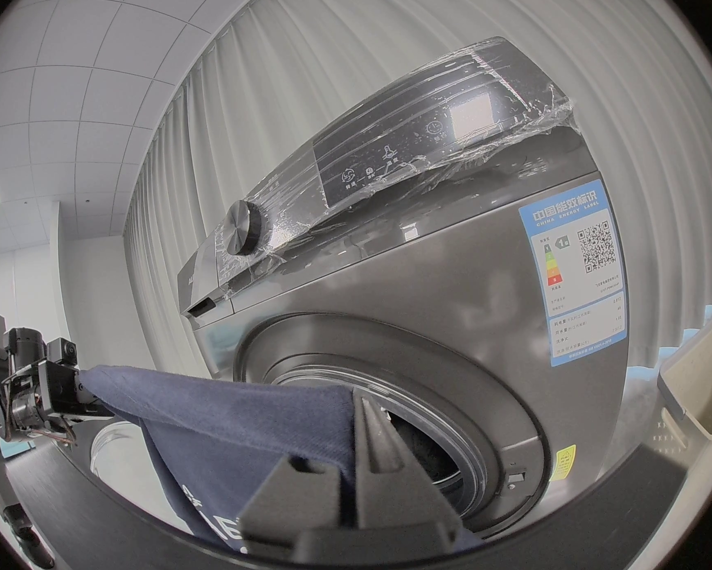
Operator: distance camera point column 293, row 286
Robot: Close to 20.6 centimetres.
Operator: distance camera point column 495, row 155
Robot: Close to 11.0 centimetres.
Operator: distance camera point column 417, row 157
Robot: Close to 12.7 centimetres.
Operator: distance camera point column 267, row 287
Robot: Close to 22.4 centimetres.
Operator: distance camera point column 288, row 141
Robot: Close to 80.0 centimetres.
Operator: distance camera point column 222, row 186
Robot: Close to 99.0 centimetres.
